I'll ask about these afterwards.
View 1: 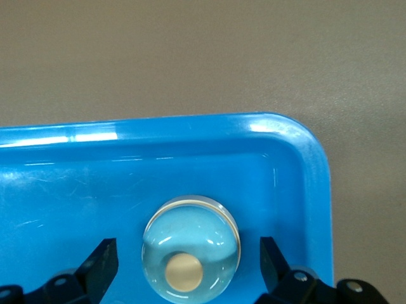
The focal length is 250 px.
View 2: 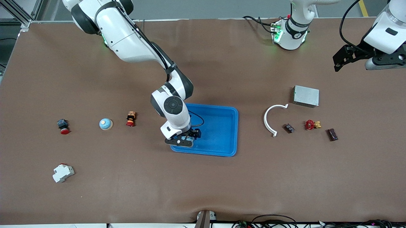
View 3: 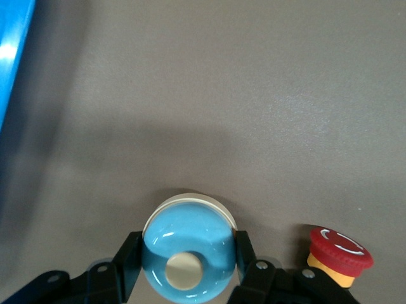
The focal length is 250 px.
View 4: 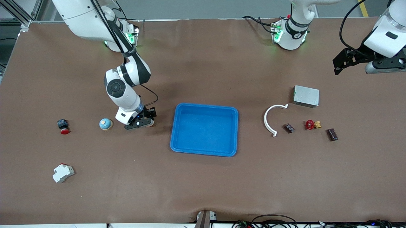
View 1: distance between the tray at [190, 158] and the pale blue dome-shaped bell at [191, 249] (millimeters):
59
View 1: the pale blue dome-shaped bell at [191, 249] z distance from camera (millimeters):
131
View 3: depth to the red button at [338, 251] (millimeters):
150
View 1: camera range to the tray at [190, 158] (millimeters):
166
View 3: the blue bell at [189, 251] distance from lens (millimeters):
129
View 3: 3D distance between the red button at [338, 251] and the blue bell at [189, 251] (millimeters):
94
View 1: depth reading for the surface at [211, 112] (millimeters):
167
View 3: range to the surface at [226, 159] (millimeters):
178
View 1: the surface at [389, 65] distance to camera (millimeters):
159
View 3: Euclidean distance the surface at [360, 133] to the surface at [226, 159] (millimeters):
96
